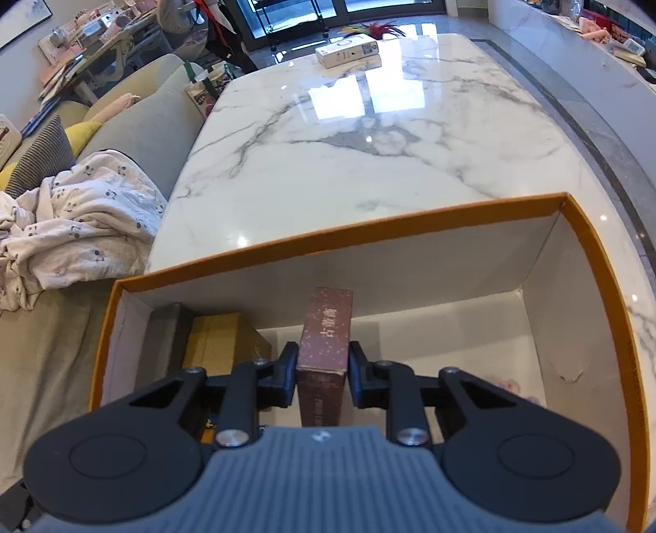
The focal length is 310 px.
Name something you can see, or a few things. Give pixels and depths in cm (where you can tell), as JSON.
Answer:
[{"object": "counter", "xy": [368, 135], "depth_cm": 35.9}, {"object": "orange-rimmed carton", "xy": [590, 263]}, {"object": "maroon box", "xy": [326, 340], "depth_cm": 12.1}]

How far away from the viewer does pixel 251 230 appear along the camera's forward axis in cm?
33.4

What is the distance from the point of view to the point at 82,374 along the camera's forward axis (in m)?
0.53

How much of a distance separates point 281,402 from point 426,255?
0.393 feet

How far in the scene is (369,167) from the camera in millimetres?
329

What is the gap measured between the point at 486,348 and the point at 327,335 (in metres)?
0.15

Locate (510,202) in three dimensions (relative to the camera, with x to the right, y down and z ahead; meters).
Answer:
(0.094, -0.038, 0.131)

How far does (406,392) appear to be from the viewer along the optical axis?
0.08 m

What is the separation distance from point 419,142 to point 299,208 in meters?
0.17

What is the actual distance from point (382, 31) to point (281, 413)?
2.571ft

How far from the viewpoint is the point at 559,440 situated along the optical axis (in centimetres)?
4.4

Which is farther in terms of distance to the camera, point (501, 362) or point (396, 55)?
point (396, 55)

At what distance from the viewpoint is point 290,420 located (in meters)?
0.22

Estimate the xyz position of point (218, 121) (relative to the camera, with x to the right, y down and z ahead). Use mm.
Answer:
(-202, -299, 514)

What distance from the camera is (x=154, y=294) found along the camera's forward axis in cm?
19.5

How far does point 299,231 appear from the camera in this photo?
1.025 feet

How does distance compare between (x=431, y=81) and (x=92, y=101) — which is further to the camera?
(x=92, y=101)

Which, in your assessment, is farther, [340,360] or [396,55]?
[396,55]
